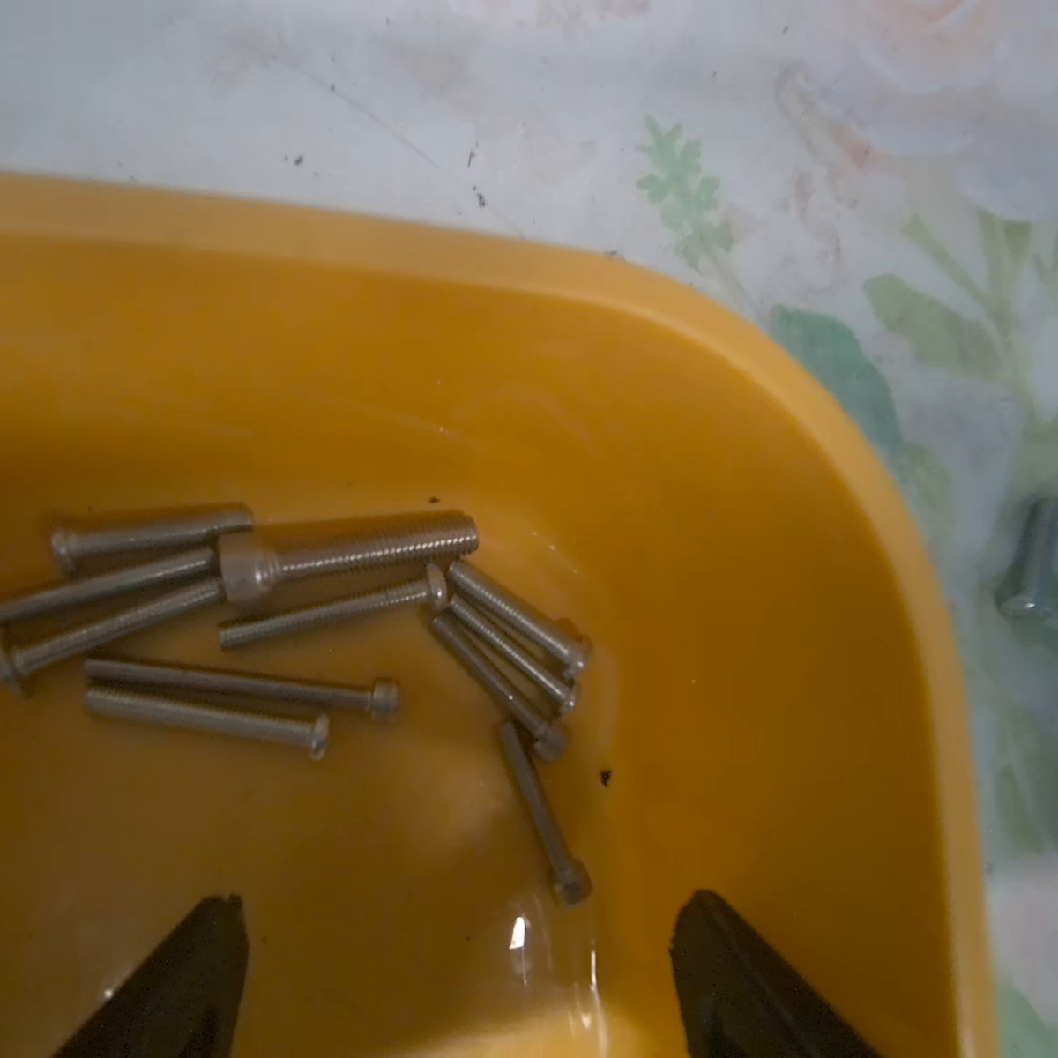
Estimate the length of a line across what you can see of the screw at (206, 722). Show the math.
Real size ≈ 4.1 cm
Edges: (87, 708), (327, 738)
Size in pixels = sqrt((327 - 87)^2 + (738 - 708)^2) = 242 px
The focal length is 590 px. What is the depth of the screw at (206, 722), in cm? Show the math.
Depth = focal length * real size / size in pixels = 590 * 4.1 / 242 = 10.0 cm
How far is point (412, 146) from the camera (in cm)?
13.0
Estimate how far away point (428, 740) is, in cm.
11.7
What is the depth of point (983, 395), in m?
0.161
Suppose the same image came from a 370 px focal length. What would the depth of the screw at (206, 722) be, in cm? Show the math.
Depth = focal length * real size / size in pixels = 370 * 4.1 / 242 = 6.3 cm
